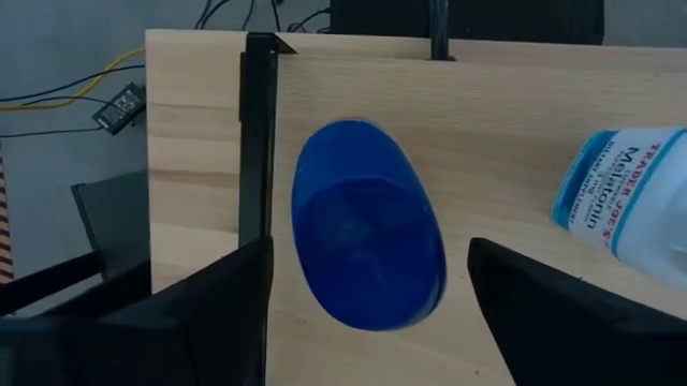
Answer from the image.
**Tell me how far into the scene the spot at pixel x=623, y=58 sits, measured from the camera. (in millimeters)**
Approx. 266 mm

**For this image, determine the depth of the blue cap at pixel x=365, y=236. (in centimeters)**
Approx. 9.2 cm

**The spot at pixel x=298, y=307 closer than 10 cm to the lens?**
Nope

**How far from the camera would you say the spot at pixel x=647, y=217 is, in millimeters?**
Approx. 101 mm

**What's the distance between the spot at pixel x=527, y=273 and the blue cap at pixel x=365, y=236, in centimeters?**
Approx. 3.9 cm

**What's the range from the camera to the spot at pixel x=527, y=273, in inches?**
Approx. 3.1 in

